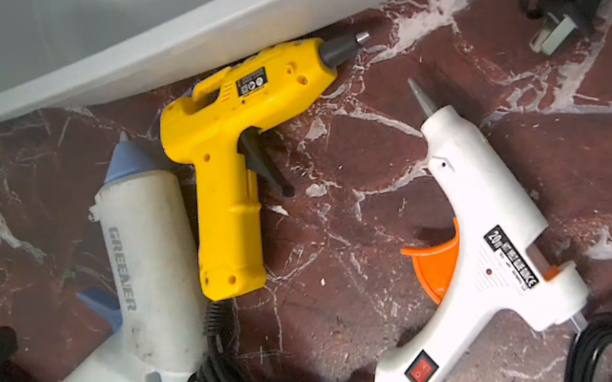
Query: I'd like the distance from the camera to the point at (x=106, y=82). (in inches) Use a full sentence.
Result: The point at (x=106, y=82) appears at a camera distance of 9.4 in.
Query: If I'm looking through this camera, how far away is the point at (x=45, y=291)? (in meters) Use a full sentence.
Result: The estimated depth of the point at (x=45, y=291) from the camera is 0.410 m.
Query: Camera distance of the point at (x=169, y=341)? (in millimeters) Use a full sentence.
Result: From the lens, the point at (x=169, y=341) is about 294 mm away.
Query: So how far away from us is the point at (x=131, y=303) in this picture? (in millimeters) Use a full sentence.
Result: The camera sees the point at (x=131, y=303) at a depth of 303 mm.
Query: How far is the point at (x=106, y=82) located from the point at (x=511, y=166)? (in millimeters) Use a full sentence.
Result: In the real scene, the point at (x=106, y=82) and the point at (x=511, y=166) are separated by 186 mm, point to point.
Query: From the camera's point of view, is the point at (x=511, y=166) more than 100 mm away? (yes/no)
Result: yes
